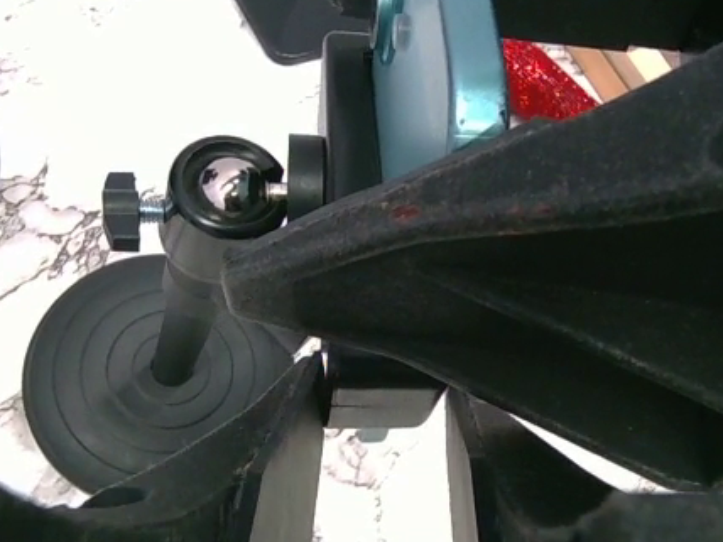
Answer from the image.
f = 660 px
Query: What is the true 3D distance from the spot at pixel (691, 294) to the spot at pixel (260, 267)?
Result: 57mm.
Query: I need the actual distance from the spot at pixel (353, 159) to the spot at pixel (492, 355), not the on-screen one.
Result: 56mm.
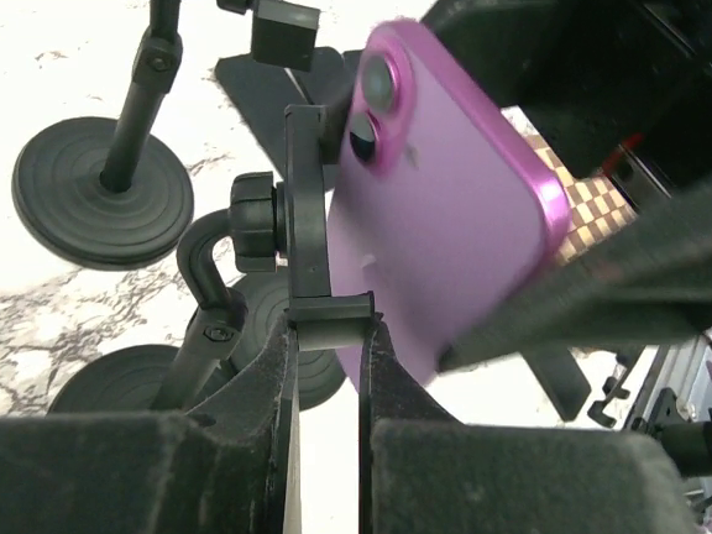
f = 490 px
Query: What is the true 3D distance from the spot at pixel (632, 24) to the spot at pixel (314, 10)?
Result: 107mm.
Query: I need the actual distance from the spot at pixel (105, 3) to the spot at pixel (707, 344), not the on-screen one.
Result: 962mm.
